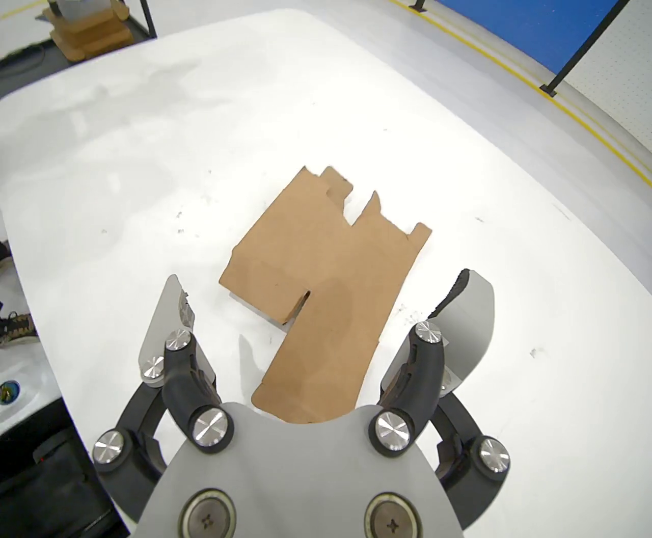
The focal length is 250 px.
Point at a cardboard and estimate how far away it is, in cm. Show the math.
Position in the image: (302, 251)
Opposite edges: (230, 260), (383, 327)
Span in the image = √((383 - 230)² + (327 - 260)²) = 167 px
Actual span ≈ 15.7 cm
Depth = focal length × actual span / span in the image = 250 × 15.7 / 167 = 23.5 cm
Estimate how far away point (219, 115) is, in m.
0.328
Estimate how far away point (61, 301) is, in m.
0.217
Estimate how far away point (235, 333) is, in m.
0.222
